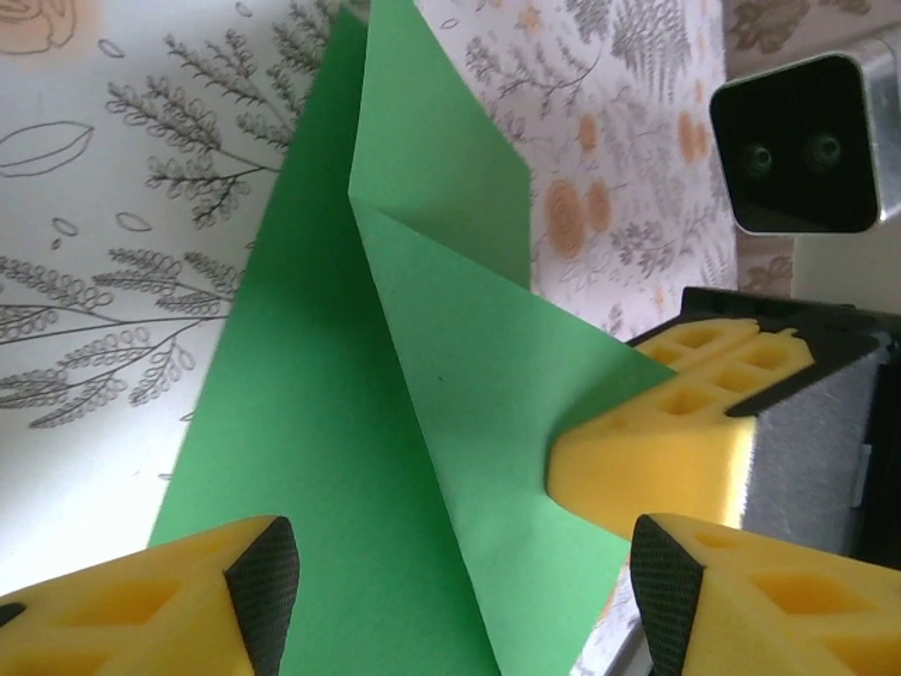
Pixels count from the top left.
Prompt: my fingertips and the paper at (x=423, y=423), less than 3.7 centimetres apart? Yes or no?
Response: Yes

